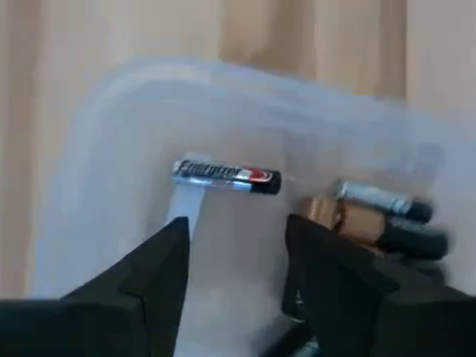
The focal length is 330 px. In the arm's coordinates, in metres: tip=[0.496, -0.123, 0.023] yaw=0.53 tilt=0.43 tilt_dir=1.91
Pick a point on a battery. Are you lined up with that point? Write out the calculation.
Battery: pixel (225, 176)
Spot straight below the gripper: (229, 227)
Offset right in the image ≈ -0.003 m
Offset up in the image ≈ 0.020 m
Image right, in the arm's axes = (cos(yaw), sin(yaw)) = (cos(0.53), sin(0.53)) = (0.863, 0.506)
Image up, in the arm's axes = (-sin(yaw), cos(yaw)) = (-0.506, 0.863)
Move = offset right × image right + offset up × image up = -0.003 × (0.863, 0.506) + 0.020 × (-0.506, 0.863) = (-0.013, 0.016) m
Target = tip + move = (0.496, -0.123) + (-0.013, 0.016) = (0.483, -0.107) m
Distance to move = √((-0.013)² + 0.016²) = 0.021 m
Lined up (within 0.02 m)? 0.021 ≥ 0.02, so no
